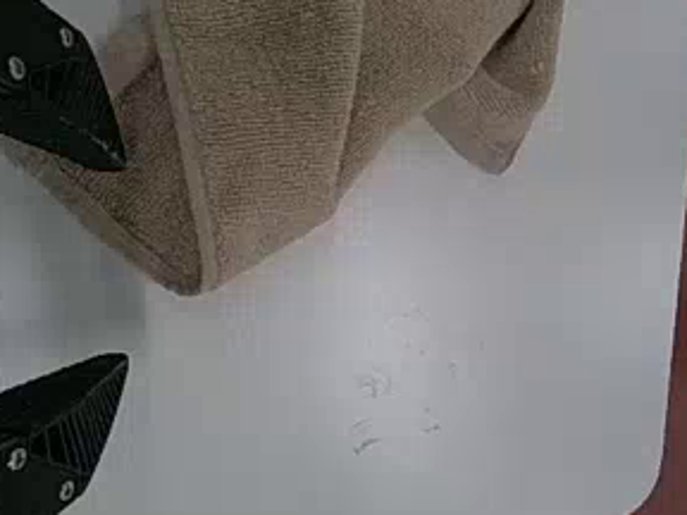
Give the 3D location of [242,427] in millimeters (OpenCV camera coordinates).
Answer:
(-47, 79, 238)

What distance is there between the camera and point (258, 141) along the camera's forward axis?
191mm

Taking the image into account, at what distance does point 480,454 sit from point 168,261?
0.787 ft

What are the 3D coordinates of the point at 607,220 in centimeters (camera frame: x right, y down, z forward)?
(18.6, -2.6, 37.6)

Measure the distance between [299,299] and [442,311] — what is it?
0.093m

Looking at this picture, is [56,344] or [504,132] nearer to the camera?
[56,344]

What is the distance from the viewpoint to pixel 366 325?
0.270 meters

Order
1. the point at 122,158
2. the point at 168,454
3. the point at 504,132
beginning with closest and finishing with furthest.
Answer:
the point at 122,158
the point at 168,454
the point at 504,132

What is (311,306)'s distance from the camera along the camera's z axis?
251 mm

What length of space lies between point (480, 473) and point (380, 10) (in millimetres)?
278

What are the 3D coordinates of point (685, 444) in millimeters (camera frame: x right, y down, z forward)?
(1521, 836, 2371)

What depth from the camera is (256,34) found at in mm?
197

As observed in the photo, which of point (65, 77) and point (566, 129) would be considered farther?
point (566, 129)

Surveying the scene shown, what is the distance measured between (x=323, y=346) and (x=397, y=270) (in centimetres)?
5.7

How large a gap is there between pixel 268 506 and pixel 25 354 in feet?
0.445

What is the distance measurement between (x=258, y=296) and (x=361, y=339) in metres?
0.064

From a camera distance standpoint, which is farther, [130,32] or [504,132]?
[504,132]

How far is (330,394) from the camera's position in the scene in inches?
10.36

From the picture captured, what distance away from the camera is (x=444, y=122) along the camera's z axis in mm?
273

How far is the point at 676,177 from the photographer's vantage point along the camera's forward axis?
416 millimetres

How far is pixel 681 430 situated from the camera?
7.639 ft

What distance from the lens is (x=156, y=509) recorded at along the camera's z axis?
0.219 metres

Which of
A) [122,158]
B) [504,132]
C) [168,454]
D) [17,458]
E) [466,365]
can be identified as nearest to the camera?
[17,458]
